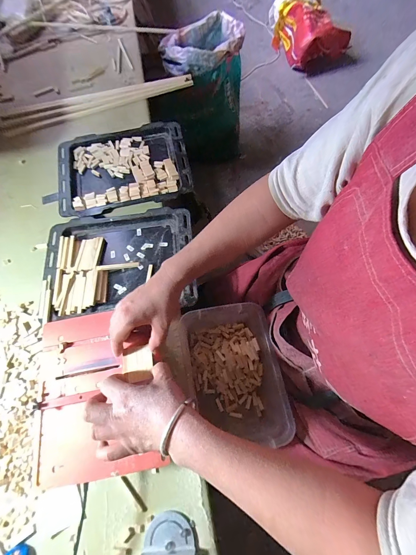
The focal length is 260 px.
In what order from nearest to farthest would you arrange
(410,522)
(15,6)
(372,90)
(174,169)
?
(410,522) < (372,90) < (174,169) < (15,6)

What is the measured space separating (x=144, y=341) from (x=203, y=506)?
30.1 centimetres

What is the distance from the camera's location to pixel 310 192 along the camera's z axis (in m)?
0.330

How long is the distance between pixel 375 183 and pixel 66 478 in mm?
521

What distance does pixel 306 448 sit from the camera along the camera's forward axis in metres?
0.485

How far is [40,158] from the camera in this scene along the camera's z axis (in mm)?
781

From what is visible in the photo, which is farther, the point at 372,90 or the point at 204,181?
the point at 204,181

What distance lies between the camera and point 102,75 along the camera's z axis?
843mm

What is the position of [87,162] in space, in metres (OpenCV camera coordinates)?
(-0.335, -0.318, 0.711)

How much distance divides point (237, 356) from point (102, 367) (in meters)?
0.279

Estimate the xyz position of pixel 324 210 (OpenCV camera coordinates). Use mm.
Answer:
(146, -84, 322)

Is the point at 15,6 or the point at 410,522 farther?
the point at 15,6

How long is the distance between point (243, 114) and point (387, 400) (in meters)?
1.882

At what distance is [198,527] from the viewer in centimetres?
42.4

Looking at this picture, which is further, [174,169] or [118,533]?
[174,169]

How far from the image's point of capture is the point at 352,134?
0.810ft

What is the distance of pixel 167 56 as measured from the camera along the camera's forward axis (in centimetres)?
108.2

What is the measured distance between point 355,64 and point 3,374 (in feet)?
9.018

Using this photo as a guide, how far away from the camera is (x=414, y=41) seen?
0.694 feet

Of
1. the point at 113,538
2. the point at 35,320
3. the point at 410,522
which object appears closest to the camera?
the point at 410,522

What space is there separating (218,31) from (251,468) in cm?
153.1

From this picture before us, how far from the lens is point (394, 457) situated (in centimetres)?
39.4

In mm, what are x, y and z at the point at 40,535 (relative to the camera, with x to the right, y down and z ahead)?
(-282, 433, 431)
